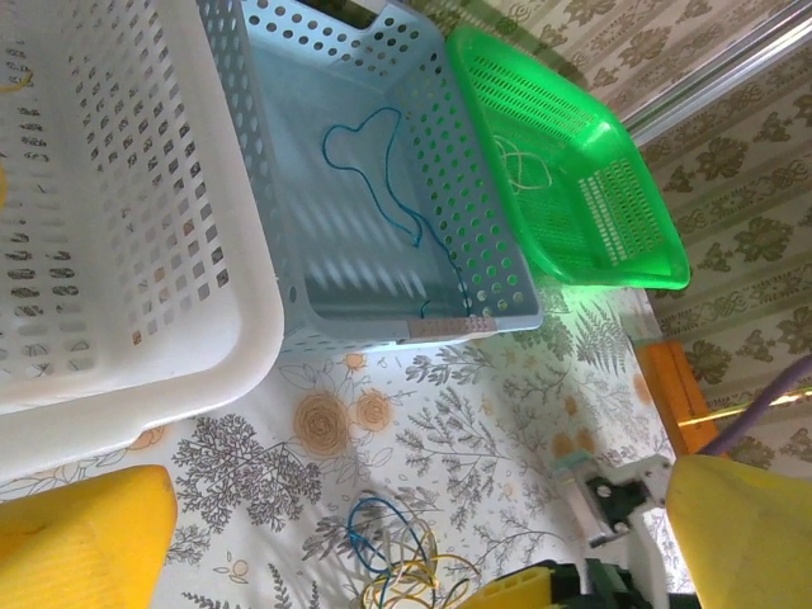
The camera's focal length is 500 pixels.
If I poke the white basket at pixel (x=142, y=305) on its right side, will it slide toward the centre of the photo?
No.
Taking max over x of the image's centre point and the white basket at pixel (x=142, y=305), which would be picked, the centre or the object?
The centre.
